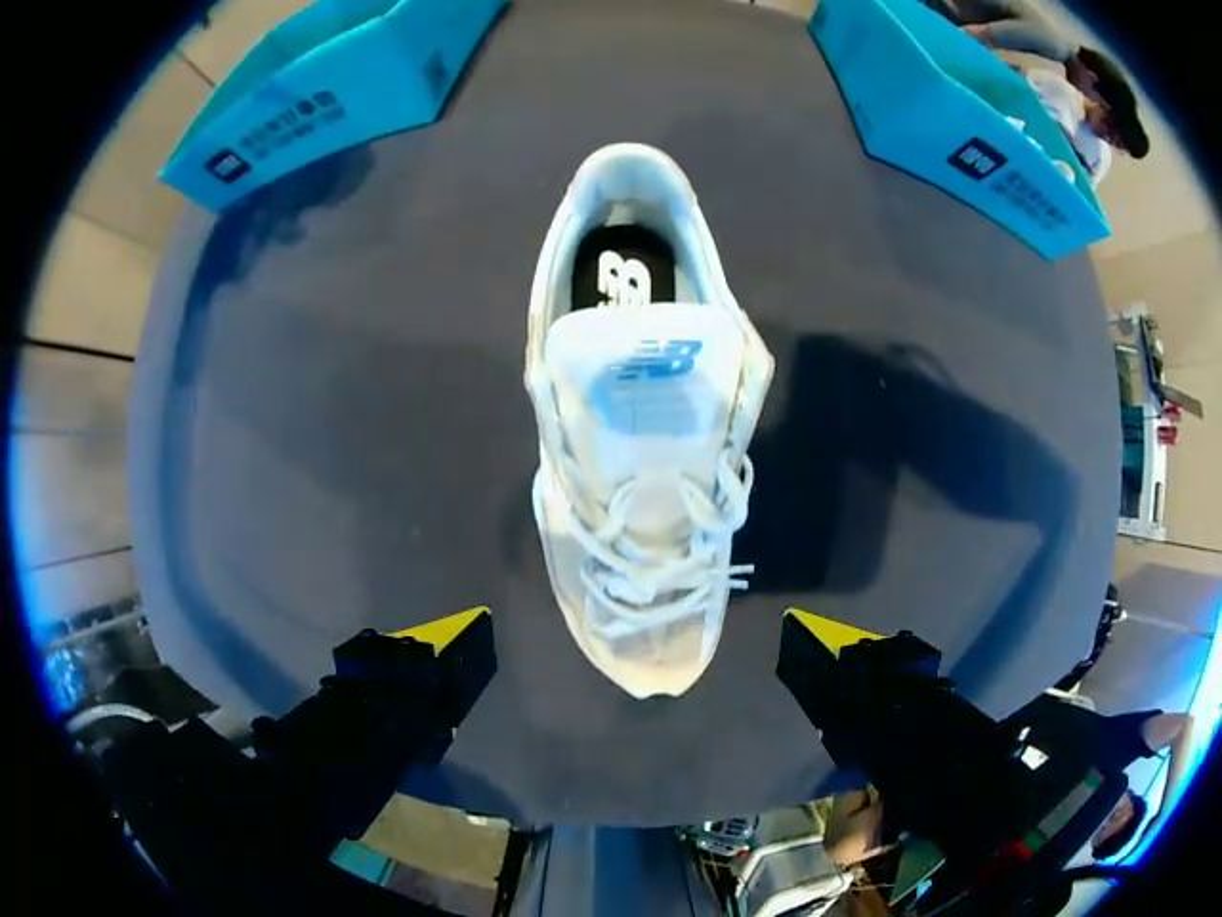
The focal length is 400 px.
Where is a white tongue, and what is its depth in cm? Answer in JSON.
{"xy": [642, 373], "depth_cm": 12.4}
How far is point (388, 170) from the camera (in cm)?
22.8
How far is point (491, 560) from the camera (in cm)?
24.7
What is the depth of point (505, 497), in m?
0.25
